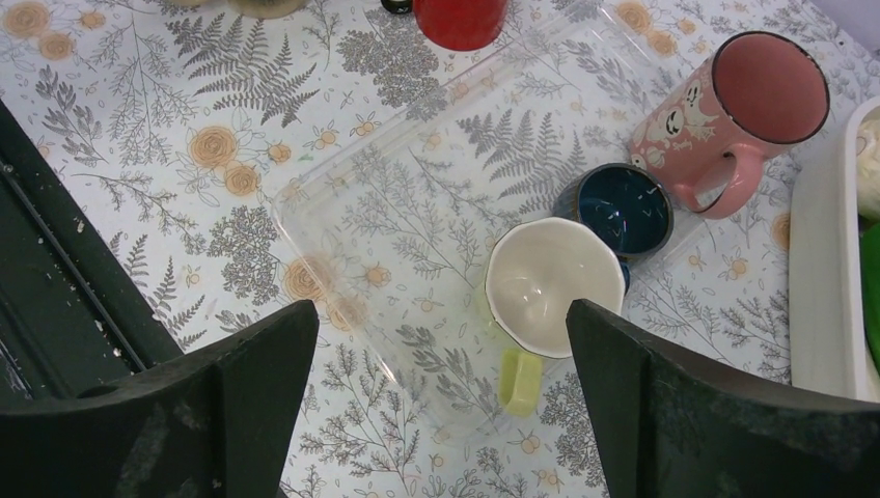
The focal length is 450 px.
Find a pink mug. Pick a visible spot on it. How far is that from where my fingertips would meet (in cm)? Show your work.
Where the fingertips would meet: at (441, 309), depth ≈ 14.9 cm
Pink mug: at (749, 106), depth ≈ 32.5 cm
Forward = object depth - fingertip depth = 32.5 - 14.9 = 17.6 cm
Right of the fingertips ≈ 22.4 cm
Down from the fingertips ≈ -12.7 cm
Total distance = √(forward² + right² + down²) = √(17.6² + 22.4² + (-12.7)²) = 31.2 cm
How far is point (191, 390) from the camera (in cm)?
7.8
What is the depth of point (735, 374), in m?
0.085
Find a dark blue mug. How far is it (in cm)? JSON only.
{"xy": [615, 199], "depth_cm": 37.8}
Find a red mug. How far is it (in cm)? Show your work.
Location: (460, 23)
Opposite edges: (418, 25), (501, 25)
Size in pixels = 501 - 418 = 83 px
Physical size ≈ 7.8 cm
Distance from the camera = focal length · physical size / size in pixels = 450 · 7.8 / 83 = 42.3 cm
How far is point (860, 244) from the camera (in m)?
0.354
